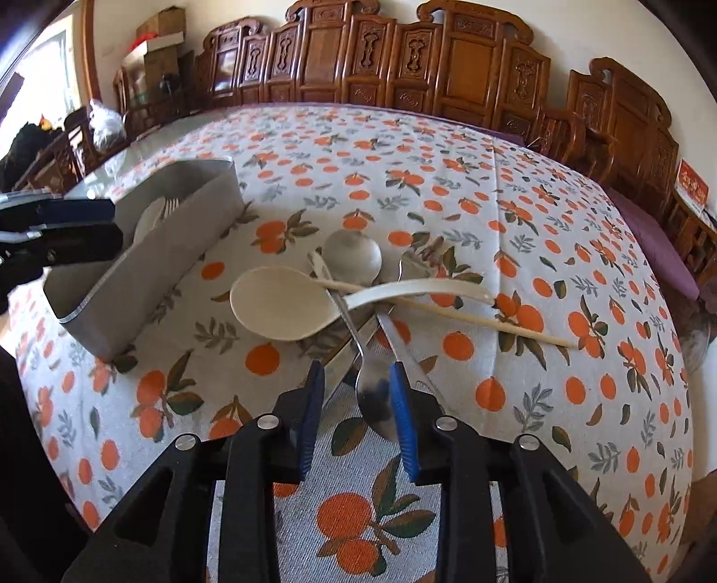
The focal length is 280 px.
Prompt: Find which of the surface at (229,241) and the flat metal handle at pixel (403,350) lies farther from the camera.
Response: the surface at (229,241)

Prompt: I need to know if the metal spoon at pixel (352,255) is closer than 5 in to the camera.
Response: no

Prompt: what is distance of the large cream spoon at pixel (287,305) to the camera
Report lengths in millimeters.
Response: 164 mm

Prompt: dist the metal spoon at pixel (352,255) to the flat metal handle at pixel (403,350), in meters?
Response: 0.078 m

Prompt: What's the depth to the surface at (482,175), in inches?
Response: 12.9 in

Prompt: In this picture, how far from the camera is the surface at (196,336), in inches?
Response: 6.4 in

